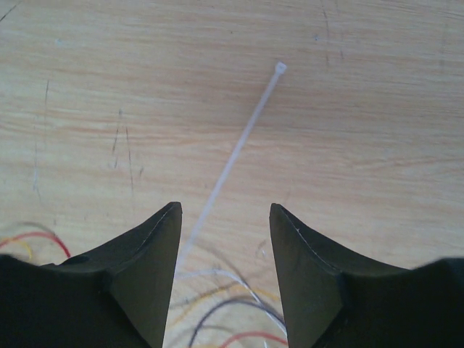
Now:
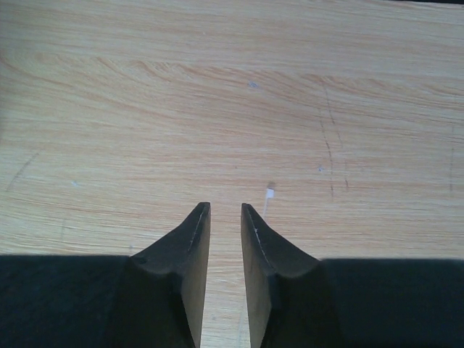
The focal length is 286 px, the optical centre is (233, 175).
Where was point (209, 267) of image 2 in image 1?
[201, 134]
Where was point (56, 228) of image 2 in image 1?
[38, 89]
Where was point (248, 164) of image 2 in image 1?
[243, 29]
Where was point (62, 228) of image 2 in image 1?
[45, 90]
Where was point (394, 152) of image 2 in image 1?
[390, 25]
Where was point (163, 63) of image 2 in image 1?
out of view
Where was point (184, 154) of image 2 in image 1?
[177, 15]
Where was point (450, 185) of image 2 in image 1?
[441, 61]
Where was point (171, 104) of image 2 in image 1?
out of view
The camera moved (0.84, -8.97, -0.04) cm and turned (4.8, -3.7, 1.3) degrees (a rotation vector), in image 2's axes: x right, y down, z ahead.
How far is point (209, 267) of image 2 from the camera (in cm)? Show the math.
In image 1: (201, 134)
Lens distortion: small
With the camera's turn undone = (201, 134) rotated by (-4.8, 3.7, -1.3) degrees = (219, 159)
Shift in y = 159 - 267 = -108 px
Pixels from centre = 159 - 175 = -16 px
Depth = (focal length × move down - pixels from centre × move ahead) / shift = (286 × (-8.97) - (-16) × (-0.04)) / (-108) = (-2565.42 - 0.64) / (-108) = -2566.06 / (-108) = 23.8 cm
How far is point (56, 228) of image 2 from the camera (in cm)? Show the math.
In image 1: (38, 89)
Lens distortion: small
With the camera's turn undone = (38, 89) rotated by (-4.8, 3.7, -1.3) degrees = (66, 121)
Shift in y = 121 - 228 = -107 px
Pixels from centre = 121 - 175 = -54 px
Depth = (focal length × move down - pixels from centre × move ahead) / shift = (286 × (-8.97) - (-54) × (-0.04)) / (-107) = (-2565.42 - 2.16) / (-107) = -2567.58 / (-107) = 24.0 cm
